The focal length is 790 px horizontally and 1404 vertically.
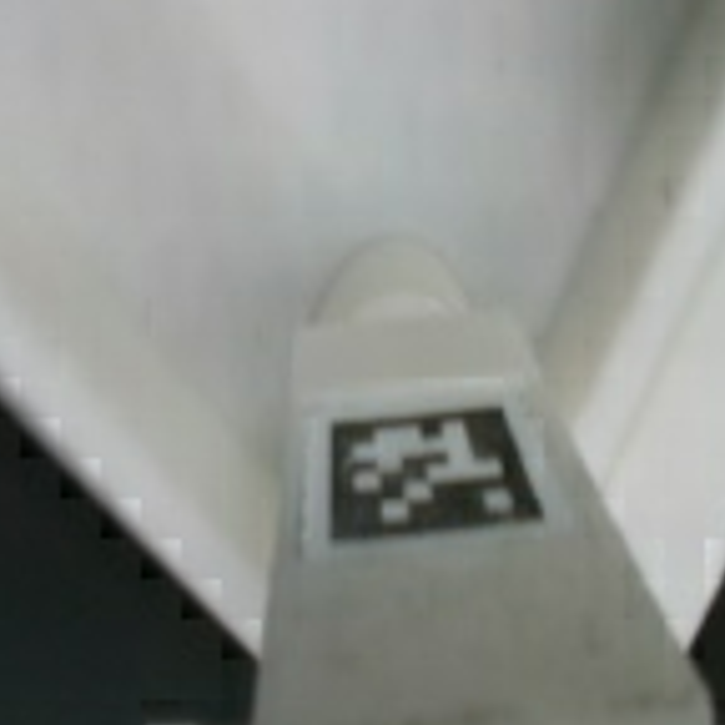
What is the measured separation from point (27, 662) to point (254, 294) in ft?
0.192

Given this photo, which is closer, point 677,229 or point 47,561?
point 677,229

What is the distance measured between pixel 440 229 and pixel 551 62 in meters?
0.024

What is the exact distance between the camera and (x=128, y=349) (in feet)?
0.429

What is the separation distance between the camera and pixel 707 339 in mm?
115

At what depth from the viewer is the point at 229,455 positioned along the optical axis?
135mm

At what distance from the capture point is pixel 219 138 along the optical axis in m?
0.135

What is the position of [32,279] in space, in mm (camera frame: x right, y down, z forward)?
(-49, -7, 120)

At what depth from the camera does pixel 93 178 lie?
13.5cm

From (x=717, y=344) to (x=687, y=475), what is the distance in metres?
0.012

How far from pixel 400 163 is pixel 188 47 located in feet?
0.120

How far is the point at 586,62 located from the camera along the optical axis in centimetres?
13.4

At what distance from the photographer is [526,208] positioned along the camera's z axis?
137 millimetres

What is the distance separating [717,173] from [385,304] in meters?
0.051

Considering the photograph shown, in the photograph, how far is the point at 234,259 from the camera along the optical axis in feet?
0.451

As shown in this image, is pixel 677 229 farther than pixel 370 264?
No

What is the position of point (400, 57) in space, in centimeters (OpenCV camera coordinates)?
(0.6, -2.9, 13.3)

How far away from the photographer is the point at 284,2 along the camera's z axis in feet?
0.432

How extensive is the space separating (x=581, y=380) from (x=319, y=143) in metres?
0.049

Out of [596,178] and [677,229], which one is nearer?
[677,229]

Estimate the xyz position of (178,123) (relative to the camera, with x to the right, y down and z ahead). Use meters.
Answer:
(-0.031, -0.022, 0.134)
